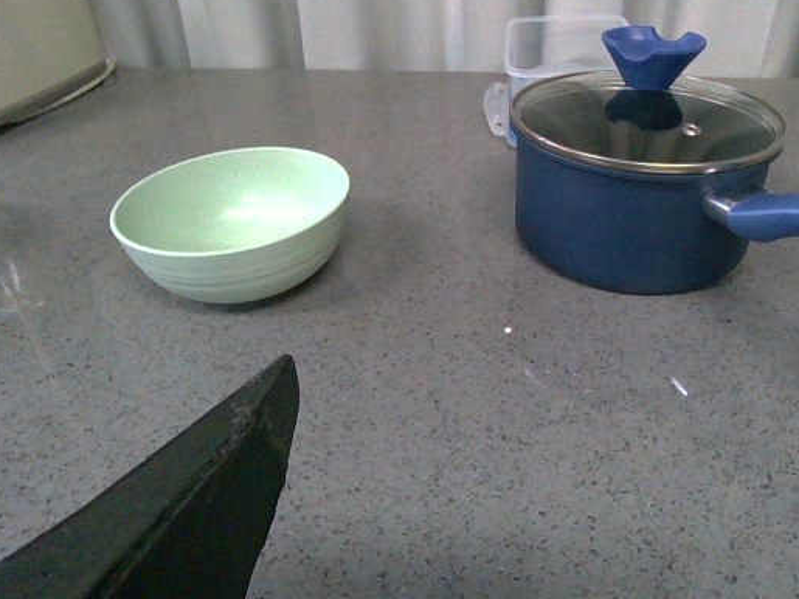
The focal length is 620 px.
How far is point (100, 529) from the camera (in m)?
0.063
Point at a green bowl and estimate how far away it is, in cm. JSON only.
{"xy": [228, 224], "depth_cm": 42.5}
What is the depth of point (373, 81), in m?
0.753
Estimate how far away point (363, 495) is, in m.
0.260
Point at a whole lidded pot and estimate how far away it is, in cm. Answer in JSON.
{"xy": [643, 190], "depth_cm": 33.7}
